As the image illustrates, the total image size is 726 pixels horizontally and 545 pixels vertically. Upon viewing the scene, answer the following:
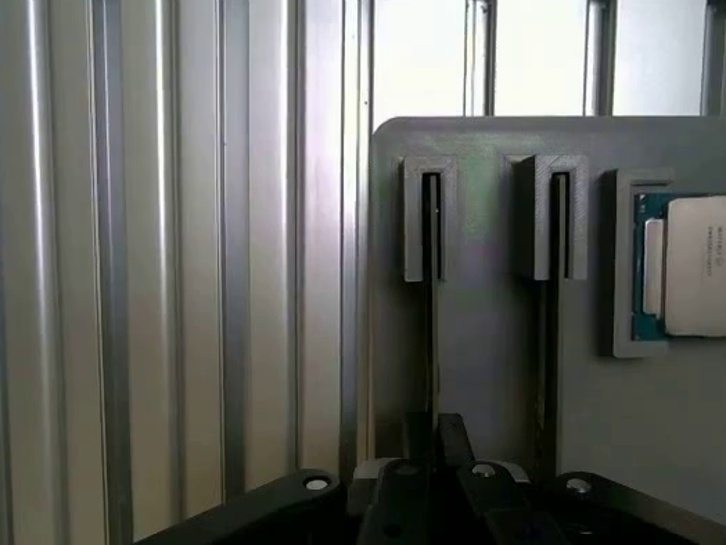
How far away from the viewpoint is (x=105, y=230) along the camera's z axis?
0.593 ft

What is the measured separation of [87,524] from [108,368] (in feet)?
0.176

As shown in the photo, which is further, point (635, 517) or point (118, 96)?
point (118, 96)

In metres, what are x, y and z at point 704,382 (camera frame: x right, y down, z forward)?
(0.111, 0.036, 0.171)

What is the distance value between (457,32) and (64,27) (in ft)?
0.411

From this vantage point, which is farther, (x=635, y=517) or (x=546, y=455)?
(x=546, y=455)

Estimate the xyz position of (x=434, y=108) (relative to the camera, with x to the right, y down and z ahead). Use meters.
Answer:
(0.023, -0.053, 0.176)

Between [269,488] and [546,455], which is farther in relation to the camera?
[546,455]

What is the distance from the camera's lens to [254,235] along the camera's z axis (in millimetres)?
180

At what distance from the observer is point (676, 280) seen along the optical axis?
15.6cm

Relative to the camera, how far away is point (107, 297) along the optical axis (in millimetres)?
182

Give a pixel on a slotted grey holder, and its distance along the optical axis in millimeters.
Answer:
[487,339], 171 millimeters

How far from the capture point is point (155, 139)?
0.178m

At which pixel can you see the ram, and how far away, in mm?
[431, 300], 156 mm

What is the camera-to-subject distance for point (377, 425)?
6.95 inches

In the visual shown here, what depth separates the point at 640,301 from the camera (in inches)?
6.25

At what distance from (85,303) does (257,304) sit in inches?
2.20

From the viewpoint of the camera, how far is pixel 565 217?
0.484ft

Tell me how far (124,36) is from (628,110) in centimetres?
16.5

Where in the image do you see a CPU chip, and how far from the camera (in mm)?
(722, 265), 155 mm
